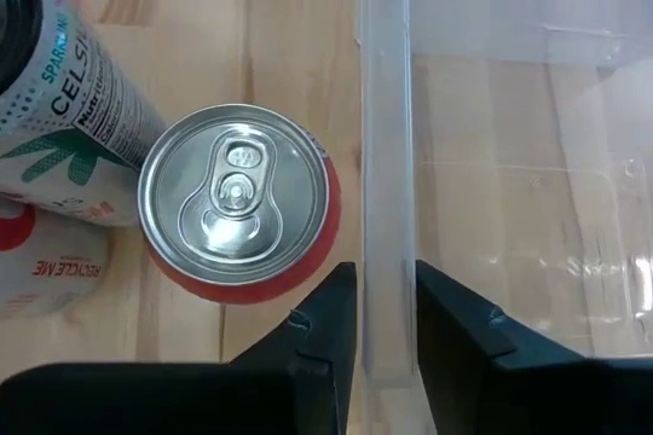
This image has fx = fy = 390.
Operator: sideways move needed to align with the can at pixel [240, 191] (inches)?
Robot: left by 1.7 in
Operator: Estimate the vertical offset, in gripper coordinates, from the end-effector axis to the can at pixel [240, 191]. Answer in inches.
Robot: up by 0.9 in
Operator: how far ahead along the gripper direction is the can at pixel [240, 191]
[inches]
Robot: 0.5 in
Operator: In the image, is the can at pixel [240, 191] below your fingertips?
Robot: no
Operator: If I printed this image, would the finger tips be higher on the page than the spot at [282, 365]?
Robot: yes
